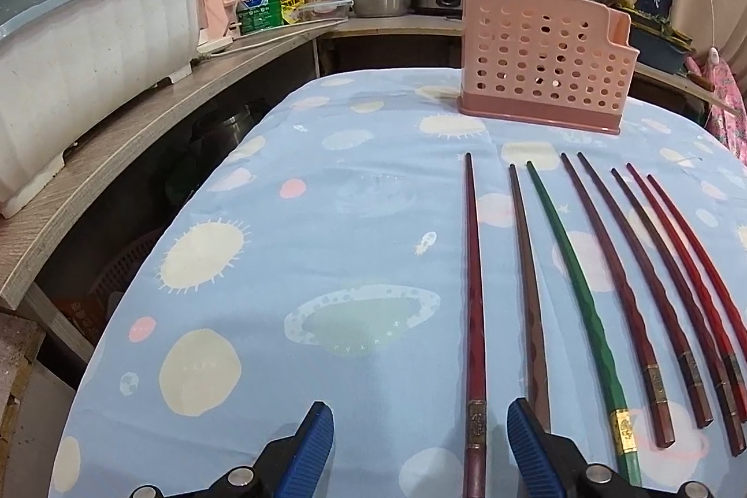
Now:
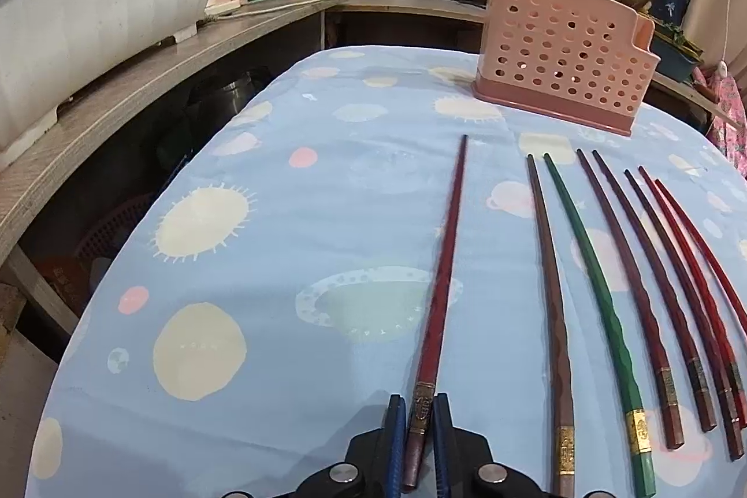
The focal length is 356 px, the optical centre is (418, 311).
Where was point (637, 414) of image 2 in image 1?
[620, 414]
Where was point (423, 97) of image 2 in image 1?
[408, 118]
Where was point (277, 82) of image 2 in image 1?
[270, 116]
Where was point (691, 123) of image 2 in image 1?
[689, 114]
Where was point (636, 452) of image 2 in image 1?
[621, 453]
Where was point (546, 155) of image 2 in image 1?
[528, 163]
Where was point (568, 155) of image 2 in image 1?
[552, 160]
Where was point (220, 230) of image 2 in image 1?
[218, 262]
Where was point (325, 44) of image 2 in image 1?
[320, 72]
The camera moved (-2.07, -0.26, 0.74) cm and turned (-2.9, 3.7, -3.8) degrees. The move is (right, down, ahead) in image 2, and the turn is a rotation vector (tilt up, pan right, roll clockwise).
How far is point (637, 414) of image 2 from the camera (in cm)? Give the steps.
In image 1: (620, 414)
Lens distortion: too large to triangulate
Depth ≈ 12.9 cm
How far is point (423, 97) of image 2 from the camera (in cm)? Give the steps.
In image 1: (408, 118)
Lens distortion: too large to triangulate
Depth ≈ 28.9 cm
